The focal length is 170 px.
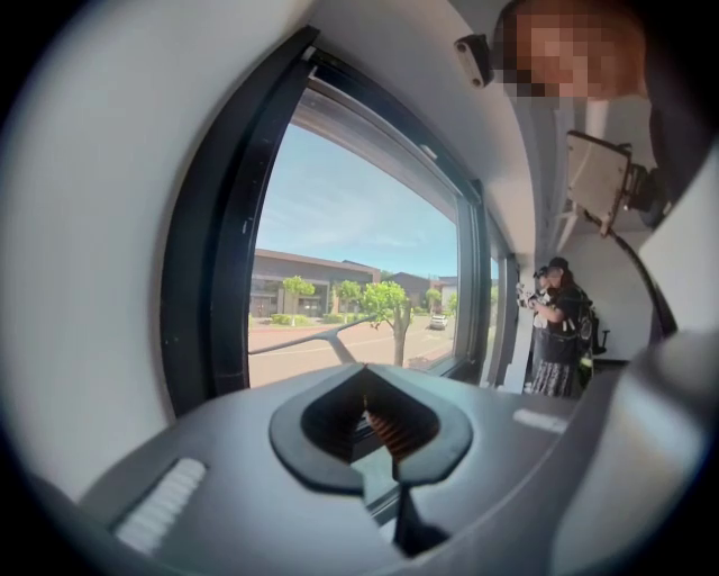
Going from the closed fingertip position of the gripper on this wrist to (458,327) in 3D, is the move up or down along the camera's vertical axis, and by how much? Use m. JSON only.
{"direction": "down", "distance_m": 0.140}

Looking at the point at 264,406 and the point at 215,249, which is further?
the point at 215,249

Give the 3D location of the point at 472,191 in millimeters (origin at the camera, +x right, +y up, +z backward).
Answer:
(475, 391, -588)

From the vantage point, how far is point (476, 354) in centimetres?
63.3

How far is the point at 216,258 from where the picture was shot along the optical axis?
139 millimetres

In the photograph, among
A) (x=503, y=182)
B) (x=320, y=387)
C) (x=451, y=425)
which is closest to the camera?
(x=451, y=425)

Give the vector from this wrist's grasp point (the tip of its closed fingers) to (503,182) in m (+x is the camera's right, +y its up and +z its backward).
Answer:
(0.707, 0.558, -0.506)

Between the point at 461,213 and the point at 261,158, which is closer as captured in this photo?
the point at 261,158

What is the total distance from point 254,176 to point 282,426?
0.231m

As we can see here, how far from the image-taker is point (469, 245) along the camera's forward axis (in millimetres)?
668

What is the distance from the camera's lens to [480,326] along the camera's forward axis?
635mm

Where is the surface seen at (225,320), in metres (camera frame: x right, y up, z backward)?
(-0.140, -0.037, -0.148)

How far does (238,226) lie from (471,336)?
32.65 inches

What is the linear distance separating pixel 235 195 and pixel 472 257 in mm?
806

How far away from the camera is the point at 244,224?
0.522 feet

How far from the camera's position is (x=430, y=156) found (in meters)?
0.428

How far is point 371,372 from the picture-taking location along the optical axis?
92mm

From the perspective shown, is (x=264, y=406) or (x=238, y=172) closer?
(x=264, y=406)

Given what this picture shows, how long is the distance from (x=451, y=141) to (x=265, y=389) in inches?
31.98

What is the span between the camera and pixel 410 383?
0.255ft

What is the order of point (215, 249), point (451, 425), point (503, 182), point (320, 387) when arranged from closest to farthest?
point (451, 425) < point (320, 387) < point (215, 249) < point (503, 182)

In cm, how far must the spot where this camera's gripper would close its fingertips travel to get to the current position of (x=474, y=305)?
71.8

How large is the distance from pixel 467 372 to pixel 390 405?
0.775m

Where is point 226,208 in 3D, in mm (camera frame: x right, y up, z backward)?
(-139, 79, -141)

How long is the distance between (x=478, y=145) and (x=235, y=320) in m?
0.868

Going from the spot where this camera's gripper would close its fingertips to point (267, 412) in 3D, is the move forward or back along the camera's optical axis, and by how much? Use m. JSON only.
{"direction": "back", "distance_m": 0.057}

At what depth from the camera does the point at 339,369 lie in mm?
93
